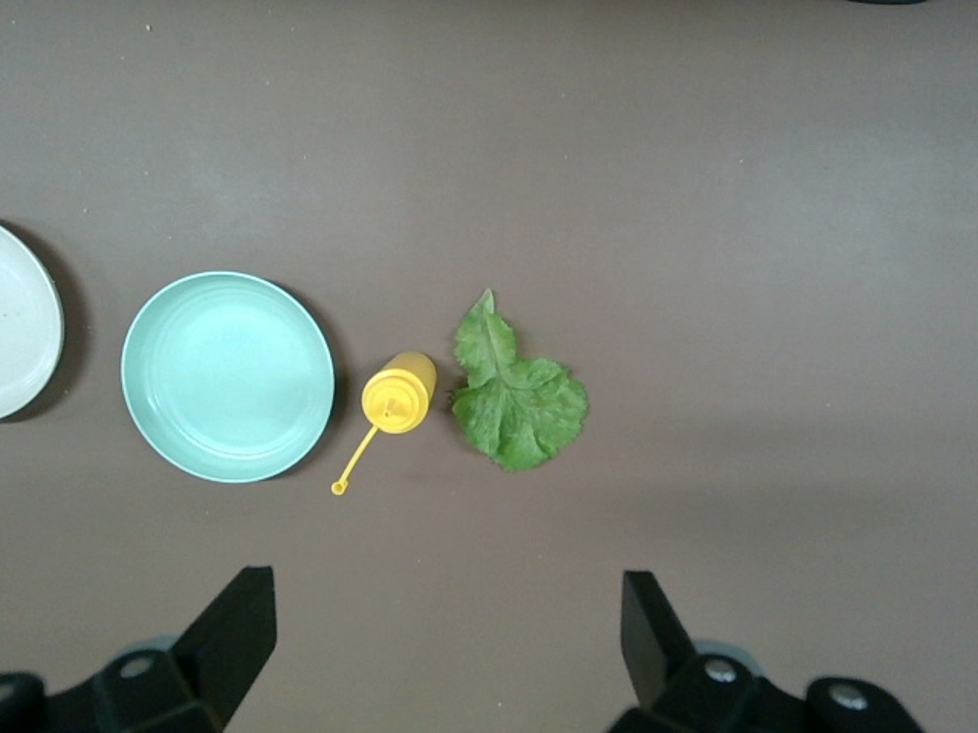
| the yellow bottle up/down offset (gripper frame) (centimeters; positive means down) | -0.9 |
| measured fingertip distance to the leaf (centimeters) | 39.5 |
| the yellow bottle side relative to gripper (left/right) | left |
